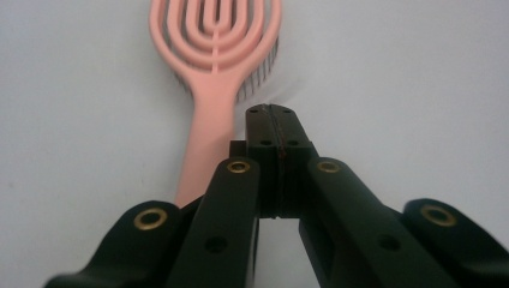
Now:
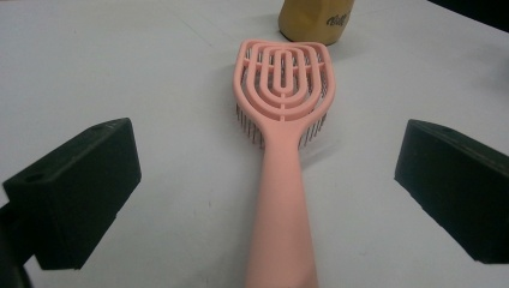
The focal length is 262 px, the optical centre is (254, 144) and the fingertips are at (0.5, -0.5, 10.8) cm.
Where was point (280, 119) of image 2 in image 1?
[212, 69]
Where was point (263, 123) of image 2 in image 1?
[190, 78]
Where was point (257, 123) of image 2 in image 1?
[184, 78]
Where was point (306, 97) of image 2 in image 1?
[246, 33]
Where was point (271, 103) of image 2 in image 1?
[201, 48]
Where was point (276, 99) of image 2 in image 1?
[205, 42]
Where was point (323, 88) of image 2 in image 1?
[266, 17]
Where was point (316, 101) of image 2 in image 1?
[257, 38]
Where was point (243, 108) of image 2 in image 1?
[165, 61]
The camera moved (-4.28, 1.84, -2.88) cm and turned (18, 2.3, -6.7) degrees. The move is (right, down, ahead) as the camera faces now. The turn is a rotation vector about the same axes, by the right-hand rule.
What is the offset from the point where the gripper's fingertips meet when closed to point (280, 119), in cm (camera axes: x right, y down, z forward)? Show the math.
Match in image 1: (212, 69)
Lens distortion: small
With the camera's turn undone = (212, 69) rotated by (-18, -2.3, 6.7) degrees = (207, 148)
Shift in x = 207 - 280 = -73 px
Pixels from centre = 207 - 254 = -47 px
Depth = (focal length · move right - pixels from centre · move ahead) / shift = (262 · (-4.28) - (-47) · (-2.88)) / (-73) = (-1121.36 - 135.36) / (-73) = -1256.72 / (-73) = 17.2 cm
Right of the camera = (x - centre x) · depth / focal length = (280 - 254) · 17.2 / 262 = 1.7 cm
Down from the camera = (y - centre y) · depth / focal length = (119 - 144) · 17.2 / 262 = -1.6 cm
Offset = (right, down, depth) - fingertips = (1.7, -1.6, 17.2) - (0.5, -0.5, 10.8) = (1.2, -1.1, 6.4) cm
Would the fingertips close on that exact spot? no
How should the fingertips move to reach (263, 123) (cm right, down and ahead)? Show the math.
Match in image 1: (190, 78)
Lens distortion: small
With the camera's turn undone = (190, 78) rotated by (-18, -2.3, 6.7) degrees = (184, 154)
Shift in x = 184 - 263 = -79 px
Pixels from centre = 184 - 254 = -70 px
Depth = (focal length · move right - pixels from centre · move ahead) / shift = (262 · (-4.28) - (-70) · (-2.88)) / (-79) = (-1121.36 - 201.6) / (-79) = -1322.96 / (-79) = 16.7 cm
Right of the camera = (x - centre x) · depth / focal length = (263 - 254) · 16.7 / 262 = 0.6 cm
Down from the camera = (y - centre y) · depth / focal length = (123 - 144) · 16.7 / 262 = -1.3 cm
Offset = (right, down, depth) - fingertips = (0.6, -1.3, 16.7) - (0.5, -0.5, 10.8) = (0.1, -0.8, 5.9) cm
Would the fingertips close on that exact spot? no
